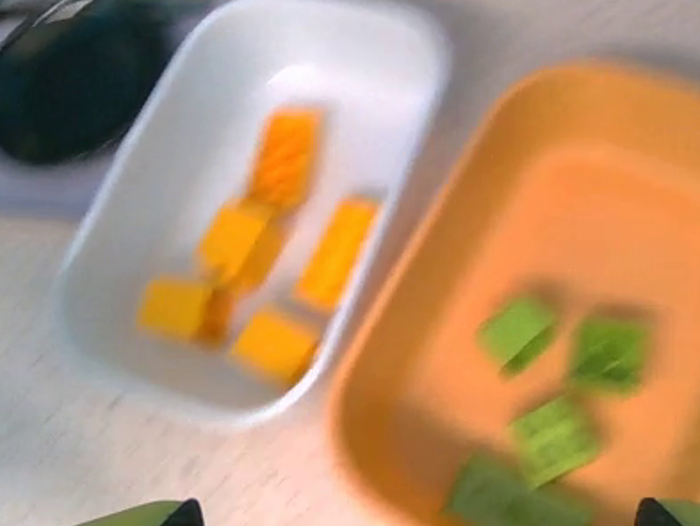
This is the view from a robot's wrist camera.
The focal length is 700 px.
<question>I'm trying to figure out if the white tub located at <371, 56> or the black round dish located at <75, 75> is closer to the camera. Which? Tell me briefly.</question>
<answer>Looks like the white tub.</answer>
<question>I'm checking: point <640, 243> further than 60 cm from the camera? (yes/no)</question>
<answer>no</answer>
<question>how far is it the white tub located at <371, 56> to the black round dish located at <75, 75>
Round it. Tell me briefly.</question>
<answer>approx 23 cm</answer>
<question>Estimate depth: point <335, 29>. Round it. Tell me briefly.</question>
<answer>It's about 42 cm away.</answer>
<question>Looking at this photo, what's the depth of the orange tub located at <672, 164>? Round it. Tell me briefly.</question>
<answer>The depth is 37 cm.</answer>
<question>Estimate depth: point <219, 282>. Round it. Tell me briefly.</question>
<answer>Depth: 40 cm.</answer>
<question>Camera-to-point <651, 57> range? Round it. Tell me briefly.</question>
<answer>Estimated at 41 cm.</answer>
